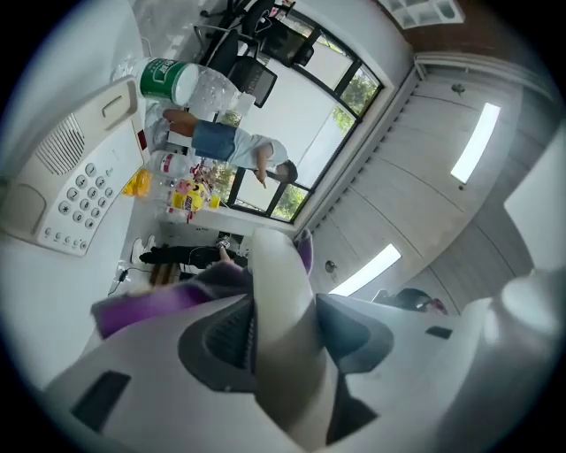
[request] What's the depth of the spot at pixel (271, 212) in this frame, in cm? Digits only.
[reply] 291.3
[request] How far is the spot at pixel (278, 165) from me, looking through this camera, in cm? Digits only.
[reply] 137.1
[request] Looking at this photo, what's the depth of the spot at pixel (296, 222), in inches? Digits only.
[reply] 123.7
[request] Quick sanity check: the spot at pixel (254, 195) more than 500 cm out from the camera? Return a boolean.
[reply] false
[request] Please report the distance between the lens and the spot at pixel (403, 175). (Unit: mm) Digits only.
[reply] 1480
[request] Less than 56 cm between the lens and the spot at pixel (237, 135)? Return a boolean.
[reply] false
